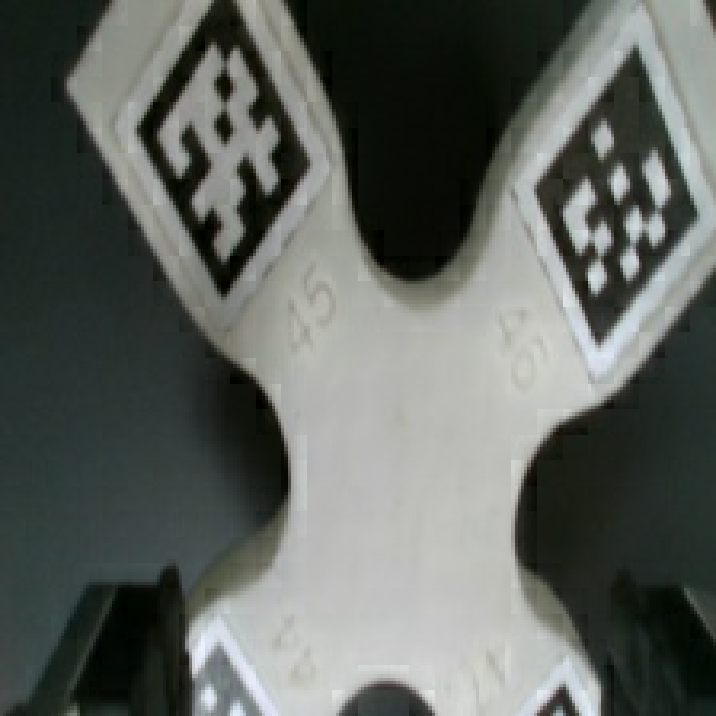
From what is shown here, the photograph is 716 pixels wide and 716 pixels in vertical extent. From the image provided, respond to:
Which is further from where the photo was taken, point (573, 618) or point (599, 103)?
point (573, 618)

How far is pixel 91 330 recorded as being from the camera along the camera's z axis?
0.125 m

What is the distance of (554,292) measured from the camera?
84 mm

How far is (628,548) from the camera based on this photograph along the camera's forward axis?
0.134 metres

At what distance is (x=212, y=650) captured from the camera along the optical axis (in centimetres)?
9.3

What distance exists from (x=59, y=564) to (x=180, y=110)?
93mm

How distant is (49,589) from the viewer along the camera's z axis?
0.136m

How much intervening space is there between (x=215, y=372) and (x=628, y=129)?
0.308ft

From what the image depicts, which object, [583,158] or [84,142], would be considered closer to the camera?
[583,158]

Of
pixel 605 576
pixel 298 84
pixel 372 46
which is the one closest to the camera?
pixel 298 84

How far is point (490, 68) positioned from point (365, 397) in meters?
0.058

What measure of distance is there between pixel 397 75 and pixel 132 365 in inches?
3.00

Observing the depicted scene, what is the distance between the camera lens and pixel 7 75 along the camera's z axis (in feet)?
0.380

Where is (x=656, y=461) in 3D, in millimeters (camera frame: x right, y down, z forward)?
(75, 16, 130)

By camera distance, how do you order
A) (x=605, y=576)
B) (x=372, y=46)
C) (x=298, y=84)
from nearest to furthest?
(x=298, y=84)
(x=372, y=46)
(x=605, y=576)

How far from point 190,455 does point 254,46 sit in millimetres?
72

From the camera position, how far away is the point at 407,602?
3.61 inches

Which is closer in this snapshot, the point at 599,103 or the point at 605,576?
the point at 599,103

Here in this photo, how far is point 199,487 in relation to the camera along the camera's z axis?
131 millimetres

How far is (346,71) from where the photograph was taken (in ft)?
0.378

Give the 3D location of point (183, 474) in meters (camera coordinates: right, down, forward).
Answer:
(-0.046, 0.018, 0.131)

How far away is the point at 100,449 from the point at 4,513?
0.029 meters

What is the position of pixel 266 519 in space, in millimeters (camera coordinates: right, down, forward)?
(-25, 25, 132)
